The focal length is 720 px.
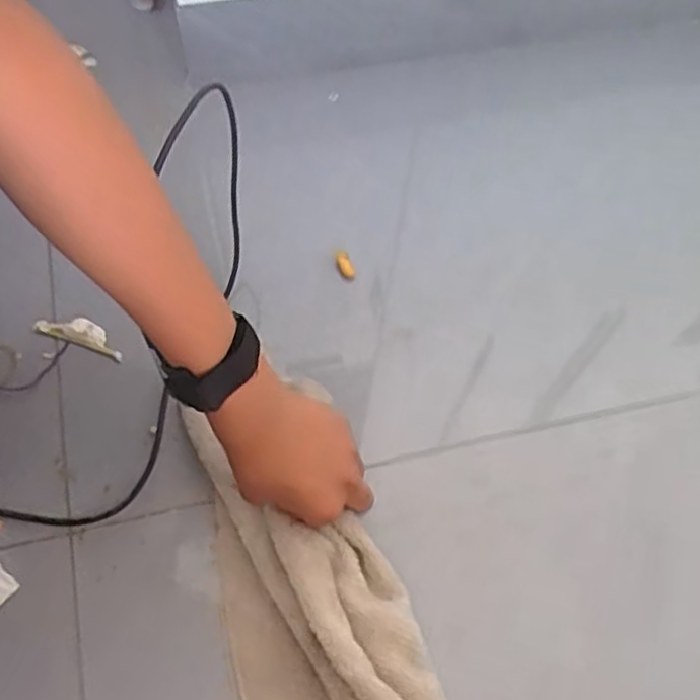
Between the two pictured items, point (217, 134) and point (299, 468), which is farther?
point (217, 134)

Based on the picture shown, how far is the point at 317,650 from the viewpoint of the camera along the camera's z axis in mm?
503

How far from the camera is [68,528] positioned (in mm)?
559

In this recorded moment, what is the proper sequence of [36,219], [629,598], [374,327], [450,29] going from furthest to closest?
[450,29], [374,327], [629,598], [36,219]

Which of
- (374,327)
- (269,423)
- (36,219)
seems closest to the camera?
(36,219)

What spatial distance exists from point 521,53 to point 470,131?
0.329ft

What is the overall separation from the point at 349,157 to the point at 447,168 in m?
0.11

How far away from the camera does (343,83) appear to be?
0.76 m

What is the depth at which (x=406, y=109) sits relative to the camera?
2.484 ft

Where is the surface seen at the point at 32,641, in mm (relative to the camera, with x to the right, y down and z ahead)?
(-231, 212, 526)

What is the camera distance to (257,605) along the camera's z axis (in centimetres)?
54.6

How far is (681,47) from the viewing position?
0.84 m

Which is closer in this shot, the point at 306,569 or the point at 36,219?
the point at 36,219

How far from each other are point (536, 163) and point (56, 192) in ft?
1.97

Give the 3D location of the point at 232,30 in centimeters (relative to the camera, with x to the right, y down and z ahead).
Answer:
(-11.6, -31.7, 71.8)

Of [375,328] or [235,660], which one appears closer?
[235,660]

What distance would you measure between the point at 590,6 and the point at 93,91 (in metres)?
0.62

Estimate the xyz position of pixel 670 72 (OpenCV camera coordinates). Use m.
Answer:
(0.386, -0.334, 0.871)

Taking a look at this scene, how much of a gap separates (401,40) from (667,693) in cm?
66.7

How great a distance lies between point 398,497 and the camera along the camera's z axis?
57.9cm

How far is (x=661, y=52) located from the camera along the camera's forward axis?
2.762ft

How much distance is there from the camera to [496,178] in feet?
2.53

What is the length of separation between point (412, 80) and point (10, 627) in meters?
0.62
